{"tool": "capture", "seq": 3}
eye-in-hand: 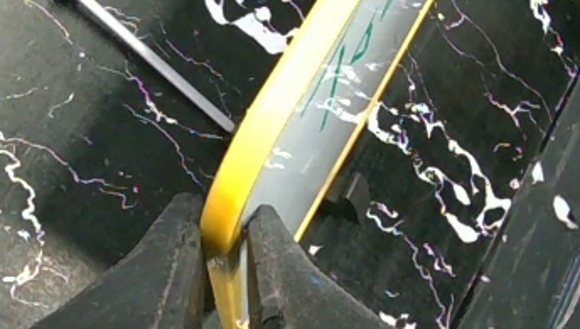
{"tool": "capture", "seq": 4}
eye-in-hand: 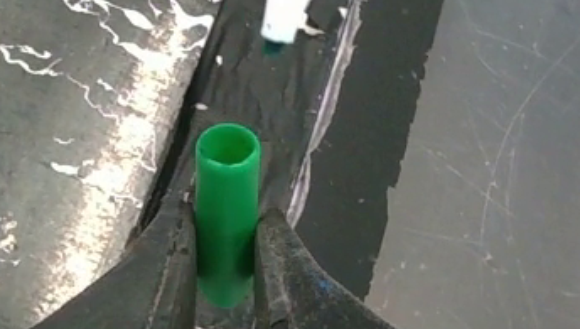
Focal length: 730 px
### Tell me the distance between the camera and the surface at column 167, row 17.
0.348 metres

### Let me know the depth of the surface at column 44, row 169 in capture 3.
0.278 metres

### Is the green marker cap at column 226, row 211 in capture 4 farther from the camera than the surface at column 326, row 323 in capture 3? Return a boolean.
true

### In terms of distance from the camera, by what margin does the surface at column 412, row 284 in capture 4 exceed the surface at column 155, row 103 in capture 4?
0.055 metres

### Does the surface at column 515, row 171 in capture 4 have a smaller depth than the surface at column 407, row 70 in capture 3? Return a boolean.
false

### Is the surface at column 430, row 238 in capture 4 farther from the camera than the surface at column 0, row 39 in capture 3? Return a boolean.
true

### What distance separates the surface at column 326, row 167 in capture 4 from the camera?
0.377 metres

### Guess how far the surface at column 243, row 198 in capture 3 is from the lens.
0.112 metres

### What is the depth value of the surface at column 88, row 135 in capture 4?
0.322 metres

